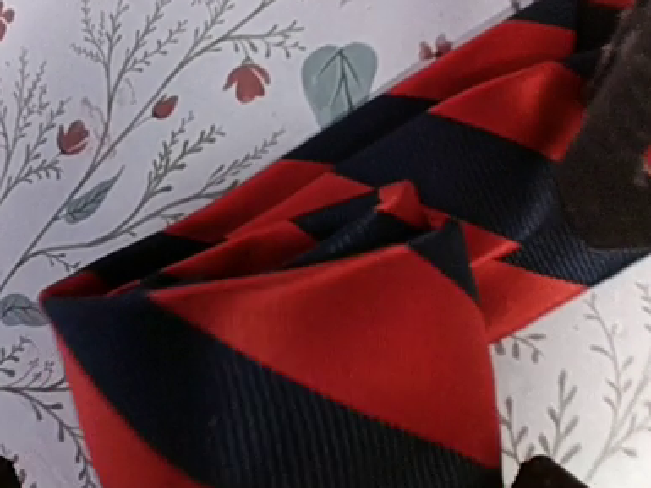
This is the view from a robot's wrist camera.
point [457, 208] vs point [344, 465] nearer: Point [344, 465].
point [543, 139] ↔ point [457, 208] distance: 2.4 centimeters.
point [612, 134] depth from viewpoint: 7.2 centimeters.
camera-nearest of point [543, 139] and point [469, 380]: Point [469, 380].
